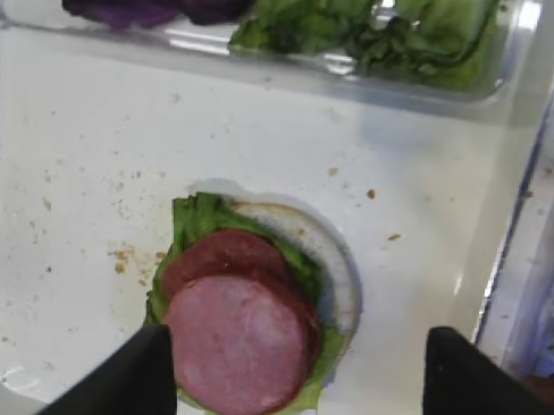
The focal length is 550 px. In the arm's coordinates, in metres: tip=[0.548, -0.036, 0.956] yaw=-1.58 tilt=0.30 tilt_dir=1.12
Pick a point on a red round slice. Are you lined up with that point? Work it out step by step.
Red round slice: at (237, 327)
Where the gripper would land: (379, 221)
Gap right in the picture ≈ -0.050 m
Gap up in the picture ≈ -0.037 m
Picture right, in the arm's axes = (cos(yaw), sin(yaw)) = (cos(-1.58), sin(-1.58)) = (-0.009, -1.000)
Picture up, in the arm's axes = (-sin(yaw), cos(yaw)) = (1.000, -0.009)
Move = gap right × picture right + gap up × picture up = -0.050 × (-0.009, -1.000) + (-0.037) × (1.000, -0.009) = (-0.037, 0.050) m
Goal = tip + move = (0.548, -0.036) + (-0.037, 0.050) = (0.511, 0.014) m
Length of the move = √((-0.037)² + 0.050²) = 0.062 m
Lined up (within 0.02 m)? 0.062 ≥ 0.02, so no
